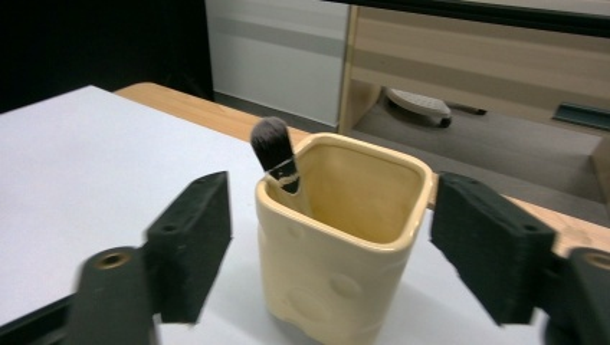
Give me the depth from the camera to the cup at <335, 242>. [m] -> 0.137 metres
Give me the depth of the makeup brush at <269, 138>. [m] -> 0.163 metres
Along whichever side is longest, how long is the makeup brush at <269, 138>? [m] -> 0.041 metres
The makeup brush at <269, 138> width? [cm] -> 1.8 centimetres
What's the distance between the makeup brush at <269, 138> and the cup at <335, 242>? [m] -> 0.063 metres
